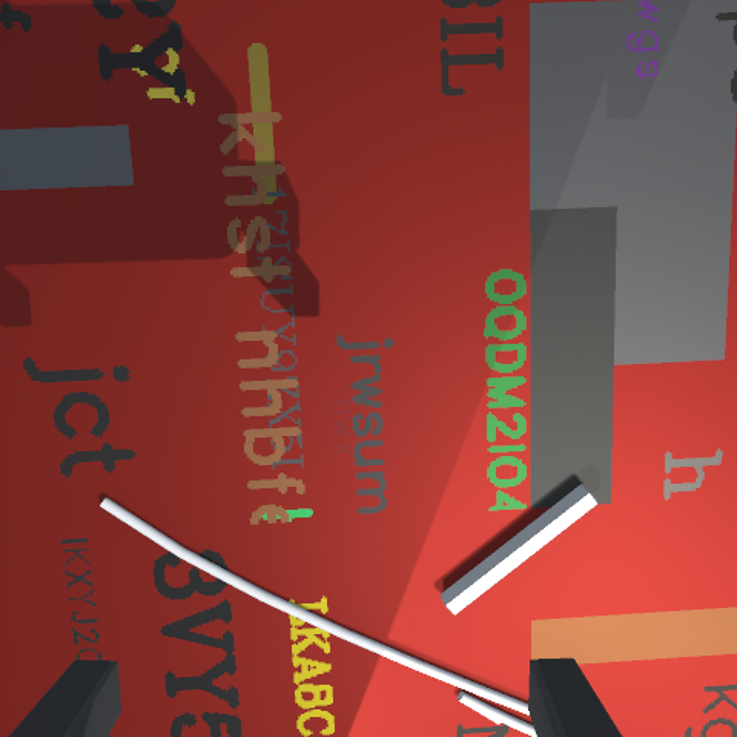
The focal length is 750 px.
You're looking through the wrist camera. How would you move to aim straight at the surface at column 432, row 218?
A: 1.1 inches to the right, 3.5 inches up B: 1.1 inches to the right, 3.5 inches down C: 1.1 inches to the left, 3.5 inches up D: 1.1 inches to the left, 3.5 inches down
Answer: A
is the driver bit at column 518, row 548 left of the jaws
A: No B: Yes
Answer: A
sideways + vertical offset from gripper axis to the surface at column 201, row 131
A: 1.7 inches to the left, 4.5 inches up B: 1.7 inches to the right, 4.5 inches up C: 1.7 inches to the right, 4.5 inches down D: 1.7 inches to the left, 4.5 inches down
Answer: A
please estimate depth for the driver bit at column 518, row 548
A: 32.8 inches B: 17.9 inches C: 60.3 inches D: 9.7 inches
Answer: D
